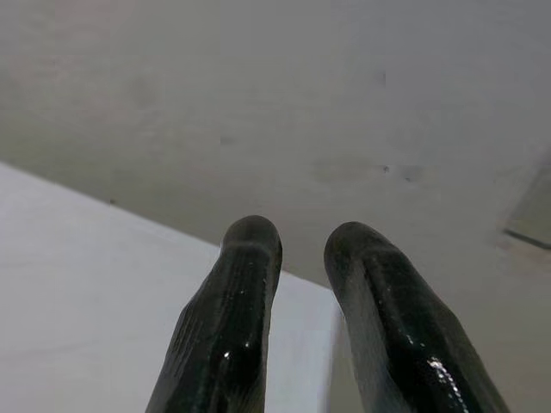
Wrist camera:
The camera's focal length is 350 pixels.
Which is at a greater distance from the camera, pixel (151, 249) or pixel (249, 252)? pixel (151, 249)
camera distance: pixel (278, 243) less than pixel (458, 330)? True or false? False.
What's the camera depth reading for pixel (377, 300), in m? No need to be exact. 0.07
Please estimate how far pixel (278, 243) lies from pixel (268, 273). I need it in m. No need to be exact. 0.02
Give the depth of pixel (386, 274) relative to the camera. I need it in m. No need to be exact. 0.07
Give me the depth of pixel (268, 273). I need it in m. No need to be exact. 0.07
